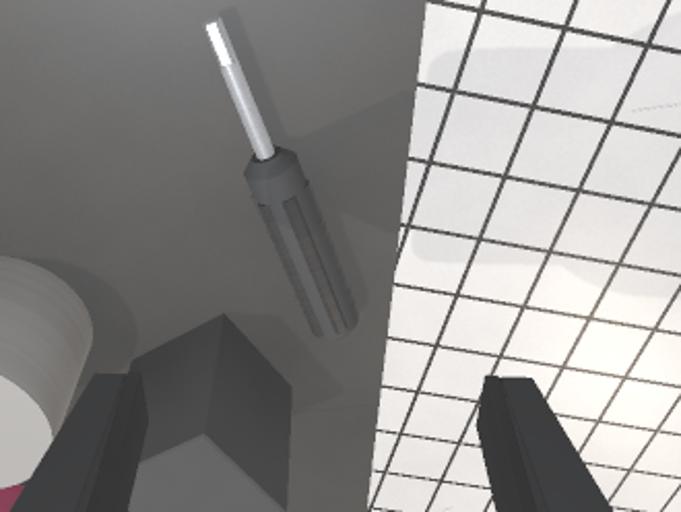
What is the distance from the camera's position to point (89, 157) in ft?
0.605

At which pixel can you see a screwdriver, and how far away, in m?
(289, 211), 0.178 m

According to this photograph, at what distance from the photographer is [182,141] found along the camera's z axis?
0.599 feet

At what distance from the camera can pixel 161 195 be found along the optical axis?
7.54 inches

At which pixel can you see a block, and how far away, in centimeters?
(211, 436), 18.2 centimeters

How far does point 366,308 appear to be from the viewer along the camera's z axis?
0.216 meters
